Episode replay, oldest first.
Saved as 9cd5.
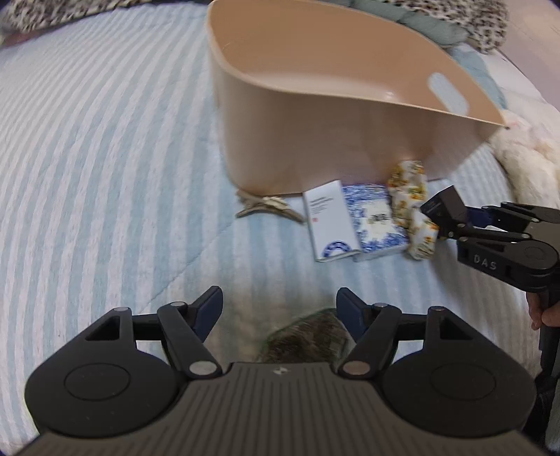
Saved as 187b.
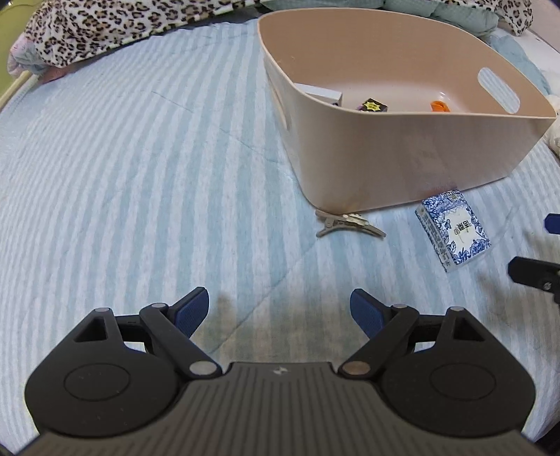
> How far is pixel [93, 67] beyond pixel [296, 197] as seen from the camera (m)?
0.191m
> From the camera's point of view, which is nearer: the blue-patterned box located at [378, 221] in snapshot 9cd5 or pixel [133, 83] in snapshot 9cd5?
the blue-patterned box located at [378, 221] in snapshot 9cd5
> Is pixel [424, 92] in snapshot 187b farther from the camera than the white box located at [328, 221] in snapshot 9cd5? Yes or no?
yes
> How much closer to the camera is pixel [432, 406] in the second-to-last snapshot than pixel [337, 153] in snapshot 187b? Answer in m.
0.102m
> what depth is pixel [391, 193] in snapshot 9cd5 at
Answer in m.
0.210m
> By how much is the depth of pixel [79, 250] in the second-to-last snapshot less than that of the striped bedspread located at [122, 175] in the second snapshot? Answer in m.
0.075m
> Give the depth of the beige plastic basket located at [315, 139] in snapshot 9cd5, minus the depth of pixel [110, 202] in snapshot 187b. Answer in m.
-0.070m
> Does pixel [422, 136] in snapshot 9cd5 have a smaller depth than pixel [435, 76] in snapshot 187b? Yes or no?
yes
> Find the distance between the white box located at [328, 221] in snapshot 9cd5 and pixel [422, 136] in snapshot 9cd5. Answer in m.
0.099m
